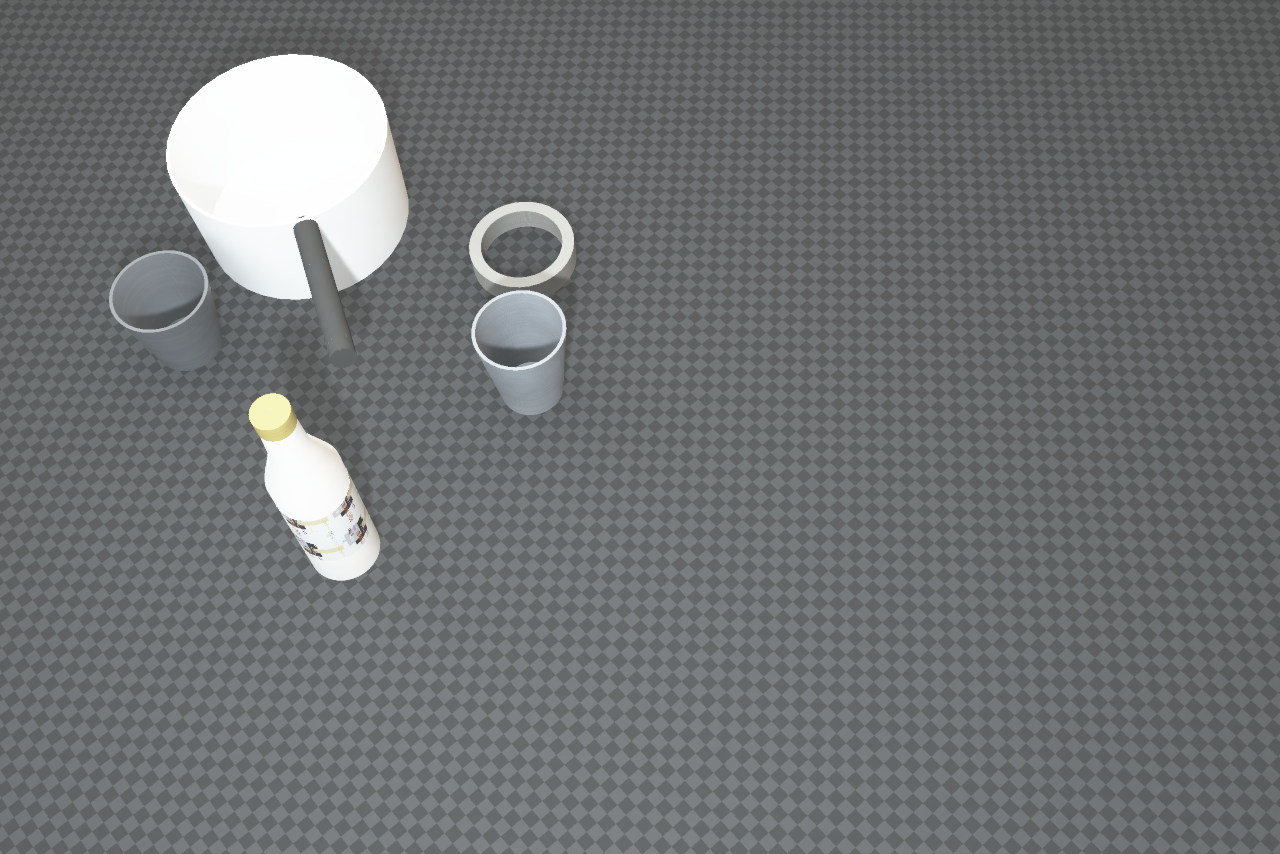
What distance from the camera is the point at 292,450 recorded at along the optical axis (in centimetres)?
105.6

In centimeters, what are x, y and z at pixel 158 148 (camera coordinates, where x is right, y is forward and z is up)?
(-48.3, 146.2, 27.9)

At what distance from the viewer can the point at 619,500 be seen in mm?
1241

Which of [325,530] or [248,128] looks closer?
[325,530]

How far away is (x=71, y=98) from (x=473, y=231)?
1.574 feet

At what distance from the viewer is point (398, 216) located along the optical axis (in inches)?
53.96

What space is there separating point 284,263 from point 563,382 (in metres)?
0.275

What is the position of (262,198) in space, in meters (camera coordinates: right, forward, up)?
(-0.367, 1.418, 0.222)

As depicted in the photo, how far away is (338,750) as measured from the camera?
1.147m

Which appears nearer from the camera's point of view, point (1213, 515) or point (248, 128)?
point (1213, 515)

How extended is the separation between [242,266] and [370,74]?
11.23 inches

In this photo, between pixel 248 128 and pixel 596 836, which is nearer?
pixel 596 836

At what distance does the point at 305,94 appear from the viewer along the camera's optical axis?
1.399 metres

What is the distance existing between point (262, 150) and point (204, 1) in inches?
9.28

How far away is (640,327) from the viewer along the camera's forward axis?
52.19 inches

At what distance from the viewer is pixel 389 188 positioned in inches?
52.42

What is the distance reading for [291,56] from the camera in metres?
1.357

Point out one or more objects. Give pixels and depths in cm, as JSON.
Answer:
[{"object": "pot", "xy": [287, 170], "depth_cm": 143.4}, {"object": "bottle", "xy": [314, 493], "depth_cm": 109.3}]
